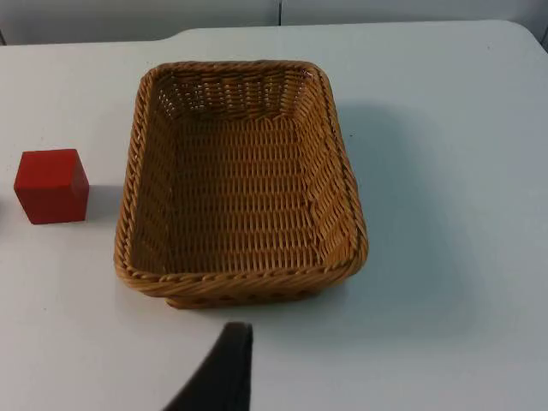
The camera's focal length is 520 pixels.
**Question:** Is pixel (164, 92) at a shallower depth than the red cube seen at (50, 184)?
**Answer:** No

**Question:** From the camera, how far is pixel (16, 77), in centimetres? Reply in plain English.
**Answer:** From the lens, pixel (16, 77) is about 65.8 cm away.

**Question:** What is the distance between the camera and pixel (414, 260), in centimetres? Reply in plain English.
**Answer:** Along the camera's viewing axis, pixel (414, 260) is 48.2 cm out.

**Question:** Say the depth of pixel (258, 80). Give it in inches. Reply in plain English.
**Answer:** In camera coordinates, pixel (258, 80) has a depth of 22.8 in.

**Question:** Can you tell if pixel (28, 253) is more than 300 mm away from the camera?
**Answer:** Yes

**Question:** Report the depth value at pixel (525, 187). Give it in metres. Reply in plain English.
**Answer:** Seen from the camera, pixel (525, 187) lies at a depth of 0.546 m.

